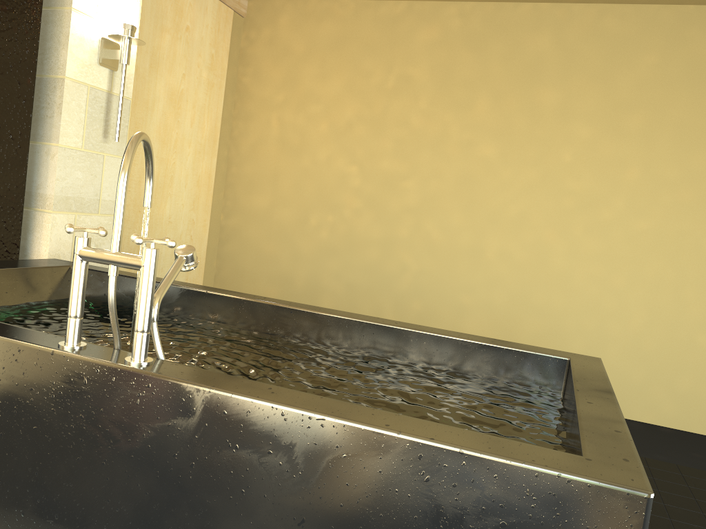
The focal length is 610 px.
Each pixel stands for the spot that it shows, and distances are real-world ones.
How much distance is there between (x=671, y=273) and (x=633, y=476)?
3.37 m

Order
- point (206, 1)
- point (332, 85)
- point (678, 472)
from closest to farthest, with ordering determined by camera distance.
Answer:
point (678, 472), point (206, 1), point (332, 85)

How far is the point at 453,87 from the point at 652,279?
1.85 meters

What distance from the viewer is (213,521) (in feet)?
3.62

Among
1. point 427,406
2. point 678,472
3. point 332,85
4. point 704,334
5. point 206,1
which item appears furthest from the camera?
point 332,85

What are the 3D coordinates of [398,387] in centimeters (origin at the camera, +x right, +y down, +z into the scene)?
(12, 36, 168)

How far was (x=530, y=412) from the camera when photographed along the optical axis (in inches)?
63.3

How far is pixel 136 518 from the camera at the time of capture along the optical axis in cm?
116

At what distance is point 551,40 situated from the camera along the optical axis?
408 cm

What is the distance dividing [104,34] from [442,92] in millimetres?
2283

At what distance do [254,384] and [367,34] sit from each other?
12.6 feet

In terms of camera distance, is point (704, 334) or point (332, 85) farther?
point (332, 85)

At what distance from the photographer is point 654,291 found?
12.9 ft

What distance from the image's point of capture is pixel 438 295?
436 centimetres

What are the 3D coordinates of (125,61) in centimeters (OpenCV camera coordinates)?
(-111, -94, 297)

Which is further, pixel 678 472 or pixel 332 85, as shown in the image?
pixel 332 85

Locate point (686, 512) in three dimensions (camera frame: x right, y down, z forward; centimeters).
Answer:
(144, 111, 264)

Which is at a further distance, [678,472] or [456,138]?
[456,138]

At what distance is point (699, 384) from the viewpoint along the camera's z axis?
3.85 metres

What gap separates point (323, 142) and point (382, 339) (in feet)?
9.36

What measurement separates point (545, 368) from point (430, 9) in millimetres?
3238

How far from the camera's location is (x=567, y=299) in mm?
4086

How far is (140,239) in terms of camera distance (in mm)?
1143
